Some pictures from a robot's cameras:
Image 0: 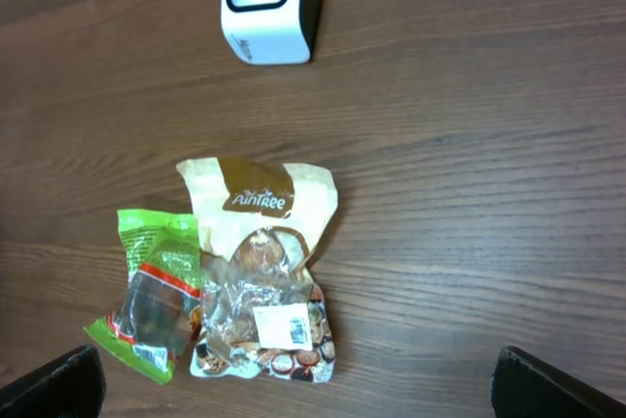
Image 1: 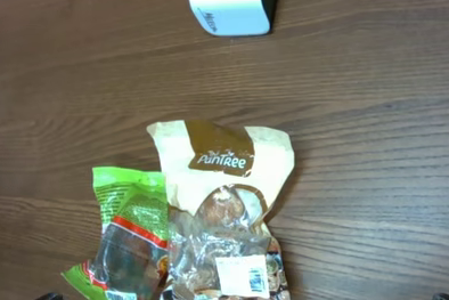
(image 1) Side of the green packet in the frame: left.
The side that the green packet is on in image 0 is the left.
